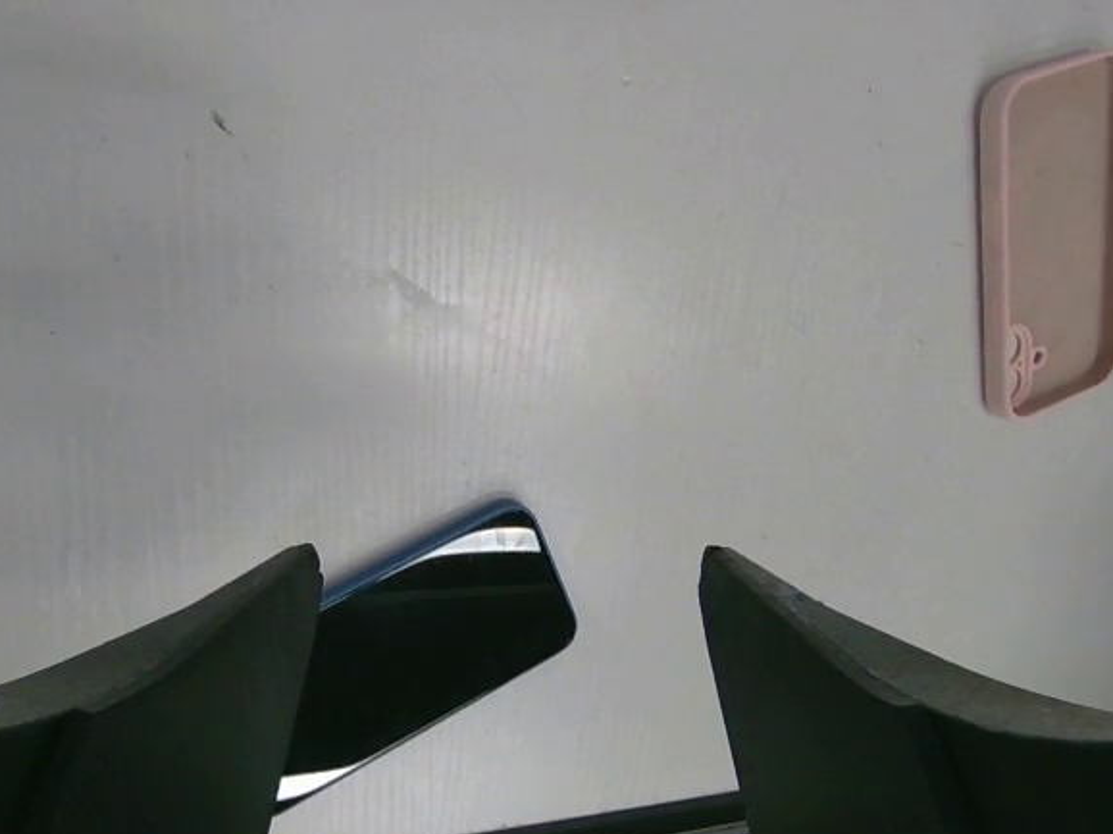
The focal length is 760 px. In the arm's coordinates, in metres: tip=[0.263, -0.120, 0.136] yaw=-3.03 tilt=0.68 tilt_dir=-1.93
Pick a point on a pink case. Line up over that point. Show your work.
Pink case: at (1054, 124)
Going straight down, the gripper lands at: (387, 426)
Error right in the image ≈ 0.287 m
Error up in the image ≈ 0.110 m
Image right, in the arm's axes = (cos(yaw), sin(yaw)) = (cos(-3.03), sin(-3.03)) = (-0.994, -0.111)
Image up, in the arm's axes = (-sin(yaw), cos(yaw)) = (0.111, -0.994)
Move = error right × image right + error up × image up = 0.287 × (-0.994, -0.111) + 0.110 × (0.111, -0.994) = (-0.273, -0.141) m
New position = tip + move = (0.263, -0.120) + (-0.273, -0.141) = (-0.010, -0.261) m
Distance to move = √((-0.273)² + (-0.141)²) = 0.307 m
Already lined up (within 0.02 m)? 0.307 ≥ 0.02, so no
